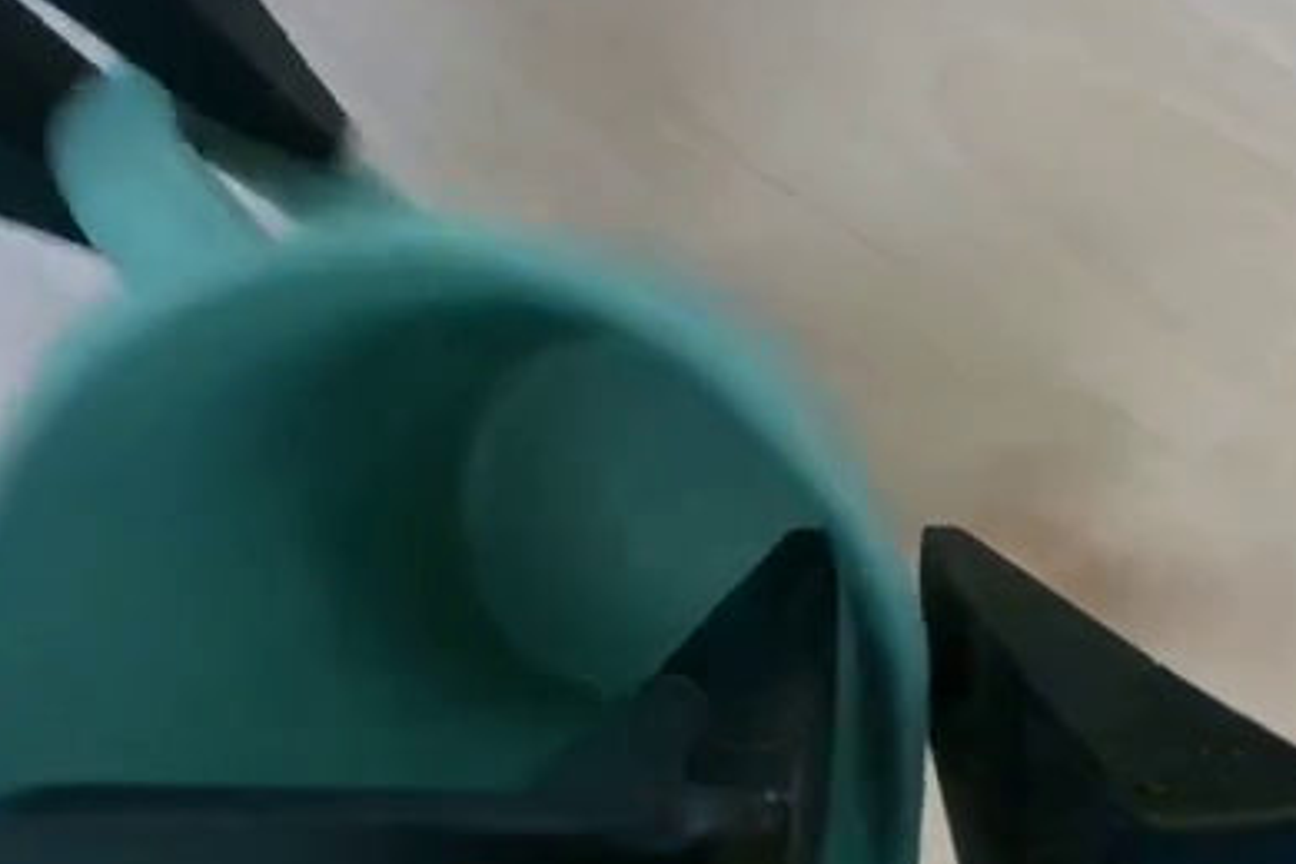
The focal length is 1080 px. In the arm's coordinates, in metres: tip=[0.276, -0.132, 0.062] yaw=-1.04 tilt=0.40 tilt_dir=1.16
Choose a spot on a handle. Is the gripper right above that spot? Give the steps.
Handle: pixel (167, 220)
Spot straight below the gripper: (940, 478)
Gap right in the picture ≈ -0.067 m
Gap up in the picture ≈ 0.036 m
Picture right, in the arm's axes = (cos(yaw), sin(yaw)) = (cos(-1.04), sin(-1.04)) = (0.506, -0.862)
Picture up, in the arm's axes = (-sin(yaw), cos(yaw)) = (0.862, 0.506)
Move = gap right × picture right + gap up × picture up = -0.067 × (0.506, -0.862) + 0.036 × (0.862, 0.506) = (-0.003, 0.076) m
Goal = tip + move = (0.276, -0.132) + (-0.003, 0.076) = (0.273, -0.056) m
Distance to move = √((-0.003)² + 0.076²) = 0.076 m
Lined up (within 0.02 m)? 0.076 ≥ 0.02, so no
